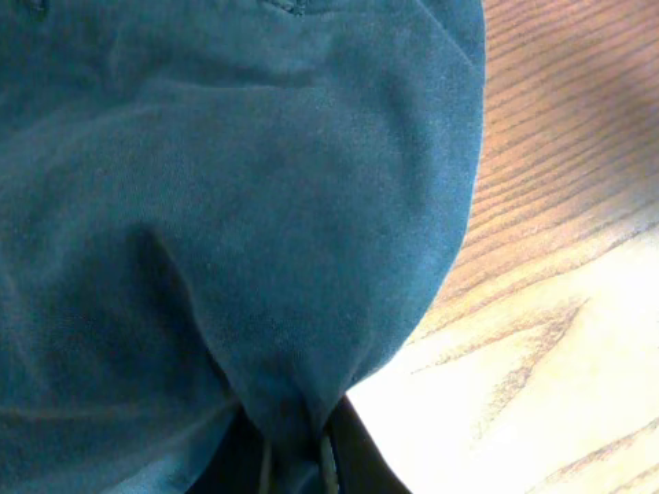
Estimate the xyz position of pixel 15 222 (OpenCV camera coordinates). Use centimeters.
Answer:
(-9.1, -0.7, 12.2)

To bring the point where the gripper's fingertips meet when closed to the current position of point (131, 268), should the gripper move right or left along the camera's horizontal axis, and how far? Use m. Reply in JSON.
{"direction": "left", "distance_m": 0.051}

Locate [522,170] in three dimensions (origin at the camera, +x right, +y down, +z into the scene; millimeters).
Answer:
(75, -30, 180)

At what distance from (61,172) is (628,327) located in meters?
0.225

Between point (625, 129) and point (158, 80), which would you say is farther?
point (625, 129)

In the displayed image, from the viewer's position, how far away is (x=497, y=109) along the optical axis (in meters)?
0.177

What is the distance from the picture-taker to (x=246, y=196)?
0.435 ft

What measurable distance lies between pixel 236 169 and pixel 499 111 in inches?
4.22

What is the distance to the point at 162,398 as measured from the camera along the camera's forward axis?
0.430 feet

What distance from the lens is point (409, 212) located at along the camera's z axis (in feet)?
0.498

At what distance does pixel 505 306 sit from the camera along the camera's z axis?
0.589 ft

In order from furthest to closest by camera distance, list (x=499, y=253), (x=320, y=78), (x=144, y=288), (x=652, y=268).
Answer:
(x=652, y=268) > (x=499, y=253) > (x=320, y=78) > (x=144, y=288)

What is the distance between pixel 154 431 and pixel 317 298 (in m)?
0.065

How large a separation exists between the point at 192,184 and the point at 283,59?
0.055 meters

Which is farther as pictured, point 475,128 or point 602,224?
point 602,224

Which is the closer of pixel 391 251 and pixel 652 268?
pixel 391 251

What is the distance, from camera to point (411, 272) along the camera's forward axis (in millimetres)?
153

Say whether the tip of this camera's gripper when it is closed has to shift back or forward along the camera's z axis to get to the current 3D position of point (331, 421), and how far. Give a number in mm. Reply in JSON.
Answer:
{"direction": "back", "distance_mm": 22}

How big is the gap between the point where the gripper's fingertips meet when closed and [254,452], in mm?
30

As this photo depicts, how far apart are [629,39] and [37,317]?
24.6cm

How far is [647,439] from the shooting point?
201mm

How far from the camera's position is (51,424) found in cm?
12.6

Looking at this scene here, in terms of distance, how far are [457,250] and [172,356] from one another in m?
0.104

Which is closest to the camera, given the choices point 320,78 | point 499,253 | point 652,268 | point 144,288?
point 144,288

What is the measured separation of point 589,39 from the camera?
18.8 cm

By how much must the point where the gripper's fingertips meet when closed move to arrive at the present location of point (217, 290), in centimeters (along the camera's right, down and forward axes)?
(-2.4, -2.1, 3.1)

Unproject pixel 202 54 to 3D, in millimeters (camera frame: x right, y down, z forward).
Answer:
(-42, -64, 144)
